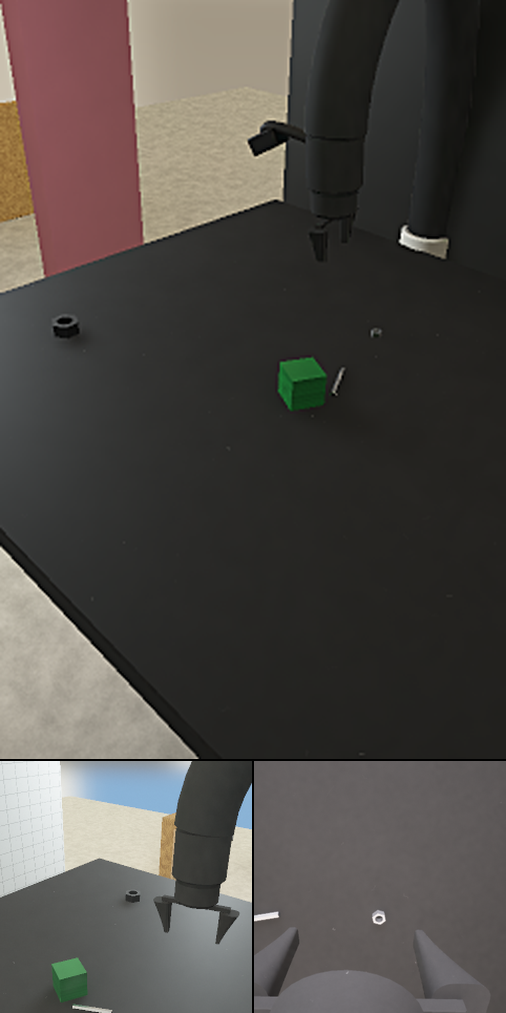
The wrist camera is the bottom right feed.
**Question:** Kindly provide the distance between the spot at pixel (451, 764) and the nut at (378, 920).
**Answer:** 16.3 centimeters.

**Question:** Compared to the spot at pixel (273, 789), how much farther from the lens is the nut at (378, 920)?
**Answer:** 6.8 centimeters.

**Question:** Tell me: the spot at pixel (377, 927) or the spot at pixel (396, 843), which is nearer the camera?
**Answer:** The spot at pixel (396, 843).

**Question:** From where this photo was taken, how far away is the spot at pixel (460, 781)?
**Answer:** 21.0 centimeters.

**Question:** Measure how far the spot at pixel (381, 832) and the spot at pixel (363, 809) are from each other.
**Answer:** 2.6 centimeters.

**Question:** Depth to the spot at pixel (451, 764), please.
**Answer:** 20.4 centimeters.

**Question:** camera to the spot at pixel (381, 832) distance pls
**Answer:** 23.0 centimeters.

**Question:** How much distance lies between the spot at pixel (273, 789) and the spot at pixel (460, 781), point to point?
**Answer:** 15.5 centimeters.

